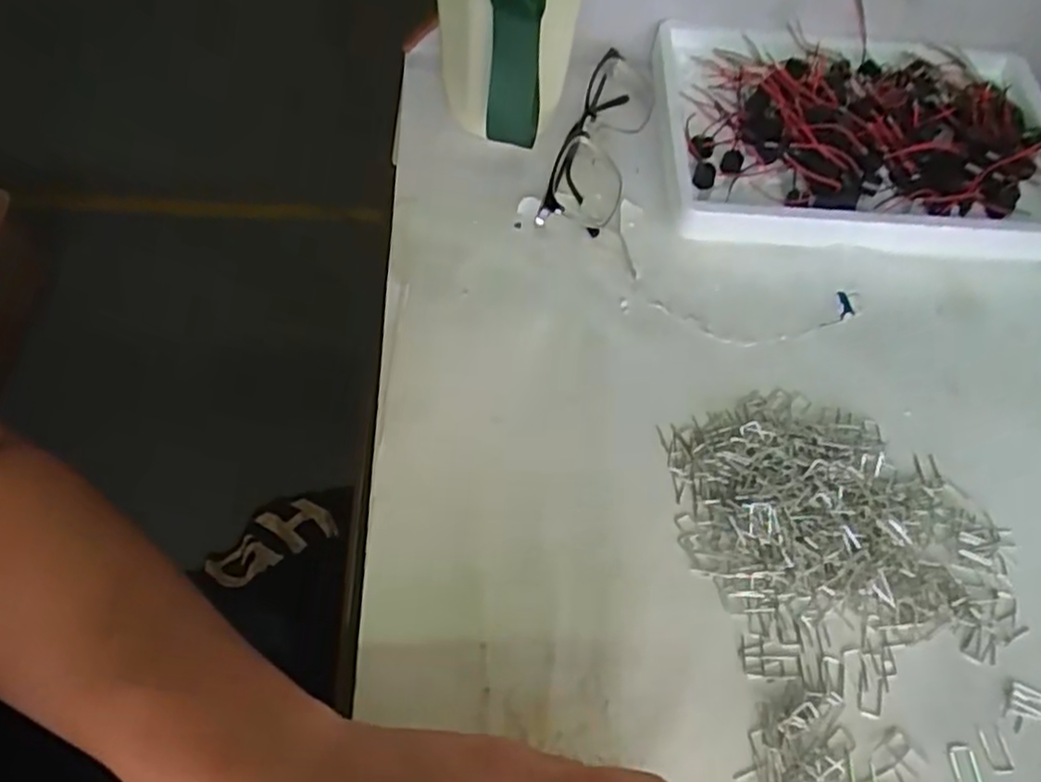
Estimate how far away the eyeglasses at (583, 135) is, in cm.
42.6
